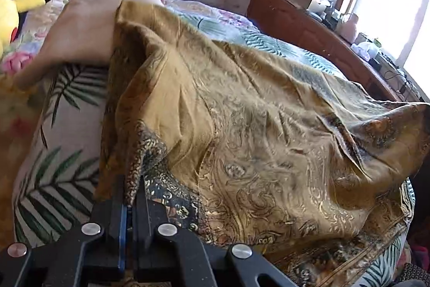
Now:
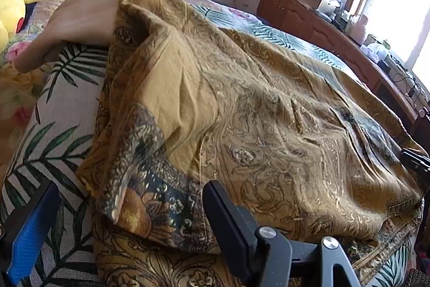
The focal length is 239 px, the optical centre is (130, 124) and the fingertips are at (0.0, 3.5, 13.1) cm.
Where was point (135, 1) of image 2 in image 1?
[131, 17]
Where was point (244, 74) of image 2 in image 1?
[235, 89]
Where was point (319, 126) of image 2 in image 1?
[306, 135]
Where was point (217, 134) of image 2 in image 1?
[218, 148]
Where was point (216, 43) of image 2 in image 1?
[208, 56]
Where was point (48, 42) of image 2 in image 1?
[47, 63]
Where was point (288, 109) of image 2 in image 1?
[276, 122]
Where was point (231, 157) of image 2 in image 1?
[224, 172]
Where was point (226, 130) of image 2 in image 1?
[225, 144]
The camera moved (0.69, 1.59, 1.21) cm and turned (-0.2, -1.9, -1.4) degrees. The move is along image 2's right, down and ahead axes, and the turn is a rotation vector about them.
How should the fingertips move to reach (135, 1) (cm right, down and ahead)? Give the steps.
In image 1: (131, 17)
Lens distortion: too large to triangulate
Estimated depth ≈ 24.3 cm
Right of the camera ≈ 0.6 cm
Down from the camera ≈ -13.9 cm
Offset = (right, down, depth) − fingertips = (0.6, -13.9, 24.3) − (0.0, 3.5, 13.1) = (0.6, -17.4, 11.2) cm
Would closing now pinch that exact spot? no
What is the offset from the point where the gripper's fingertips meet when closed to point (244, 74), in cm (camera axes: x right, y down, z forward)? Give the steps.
In image 1: (235, 89)
Lens distortion: too large to triangulate
Estimated depth ≈ 21.5 cm
Right of the camera ≈ 11.4 cm
Down from the camera ≈ -5.0 cm
Offset = (right, down, depth) − fingertips = (11.4, -5.0, 21.5) − (0.0, 3.5, 13.1) = (11.4, -8.5, 8.4) cm
Would closing now pinch that exact spot? no
